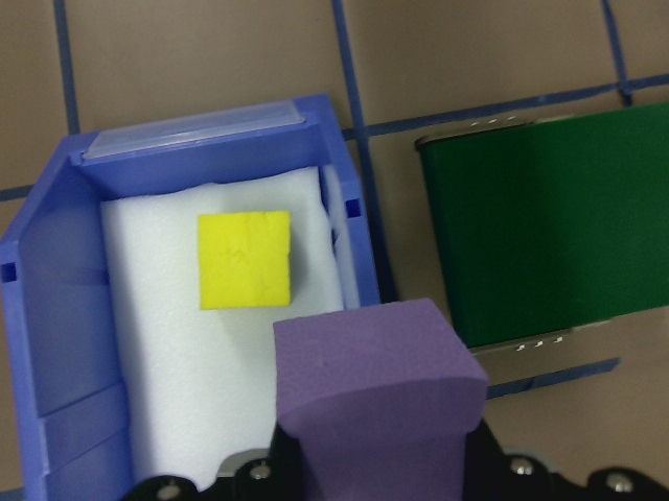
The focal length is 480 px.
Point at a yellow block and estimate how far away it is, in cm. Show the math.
Position in the image: (245, 245)
Endpoints: (243, 213), (247, 306)
Size in pixels = sqrt((247 - 243)**2 + (306 - 213)**2) = 93 px
True size ~ 6.1 cm
Depth = focal length * true size / size in pixels = 480 * 6.1 / 93 = 31.5 cm
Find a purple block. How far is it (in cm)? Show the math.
Position in the image: (382, 390)
Endpoints: (277, 405), (484, 398)
Size in pixels = sqrt((484 - 277)**2 + (405 - 398)**2) = 207 px
True size ~ 5.3 cm
Depth = focal length * true size / size in pixels = 480 * 5.3 / 207 = 12.3 cm
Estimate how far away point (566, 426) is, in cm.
40.2
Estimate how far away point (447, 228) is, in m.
0.344
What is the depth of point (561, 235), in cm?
34.6
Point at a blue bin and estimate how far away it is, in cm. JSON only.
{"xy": [56, 294], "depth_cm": 29.8}
